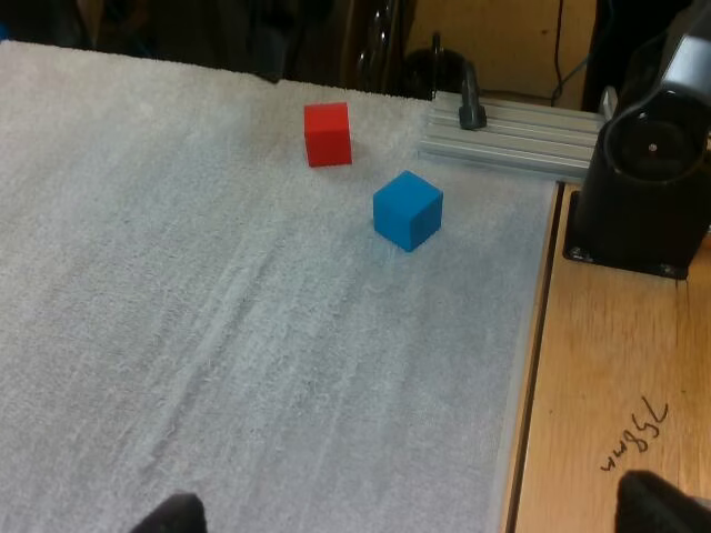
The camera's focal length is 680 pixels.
width across the blue cube at (x=408, y=204) (mm): 54
the blue cube at (x=408, y=204) distance from viewpoint (mm): 502
the red cube at (x=327, y=130) physical width (mm): 37
